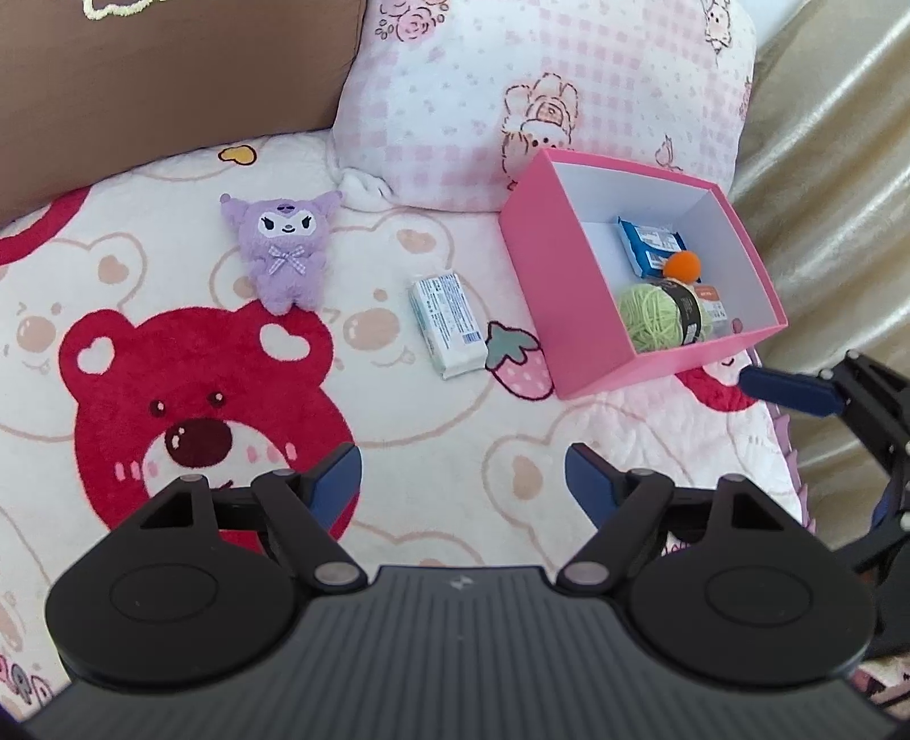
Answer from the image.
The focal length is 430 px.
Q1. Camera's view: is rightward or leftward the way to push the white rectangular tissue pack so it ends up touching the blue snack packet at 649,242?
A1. rightward

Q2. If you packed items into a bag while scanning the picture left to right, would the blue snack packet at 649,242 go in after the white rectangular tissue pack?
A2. yes

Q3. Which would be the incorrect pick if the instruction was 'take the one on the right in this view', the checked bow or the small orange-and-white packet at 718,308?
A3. the checked bow

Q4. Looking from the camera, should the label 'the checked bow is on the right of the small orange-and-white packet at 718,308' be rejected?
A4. yes

